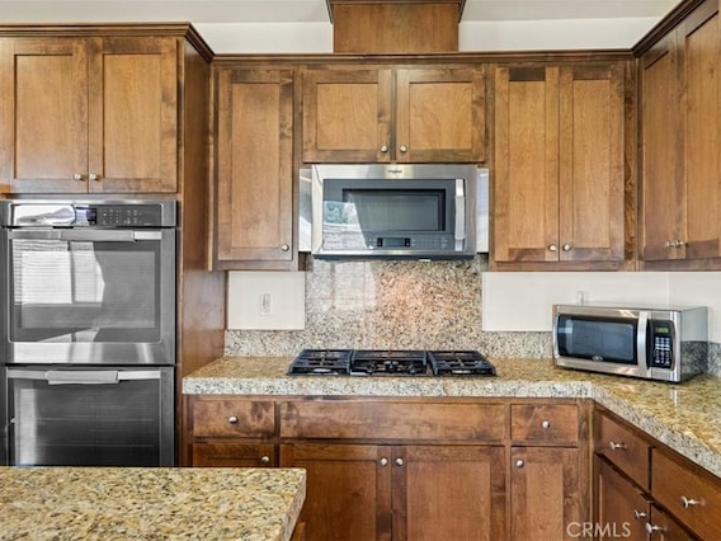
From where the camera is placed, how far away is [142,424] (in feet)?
6.87

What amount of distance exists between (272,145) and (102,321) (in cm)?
108

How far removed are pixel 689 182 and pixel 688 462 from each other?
1.05 m

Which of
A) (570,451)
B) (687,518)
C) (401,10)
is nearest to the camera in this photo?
(687,518)

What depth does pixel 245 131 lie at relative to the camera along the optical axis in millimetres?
2399

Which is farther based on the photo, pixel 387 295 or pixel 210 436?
pixel 387 295

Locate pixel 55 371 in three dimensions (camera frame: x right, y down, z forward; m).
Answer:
(-1.26, 0.42, 2.09)

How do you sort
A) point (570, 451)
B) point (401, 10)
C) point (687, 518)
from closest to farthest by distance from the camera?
point (687, 518)
point (570, 451)
point (401, 10)

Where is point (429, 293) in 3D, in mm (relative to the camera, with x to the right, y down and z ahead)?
(371, 125, 2654)

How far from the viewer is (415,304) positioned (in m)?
2.66

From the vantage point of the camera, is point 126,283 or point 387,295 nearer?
point 126,283

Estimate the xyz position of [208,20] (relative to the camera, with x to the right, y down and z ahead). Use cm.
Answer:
(-82, -135, 272)

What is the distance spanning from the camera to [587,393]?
2.05 metres

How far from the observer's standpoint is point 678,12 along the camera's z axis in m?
1.93

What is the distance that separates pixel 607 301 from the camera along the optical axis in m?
2.61

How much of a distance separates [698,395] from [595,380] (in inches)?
14.6

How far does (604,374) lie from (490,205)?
0.91 metres

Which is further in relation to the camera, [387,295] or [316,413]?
[387,295]

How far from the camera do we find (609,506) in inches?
74.0

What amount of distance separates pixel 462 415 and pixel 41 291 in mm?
1831

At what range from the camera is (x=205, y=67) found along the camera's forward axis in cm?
237

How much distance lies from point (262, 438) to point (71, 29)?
1.90 metres

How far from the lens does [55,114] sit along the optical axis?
2.15m
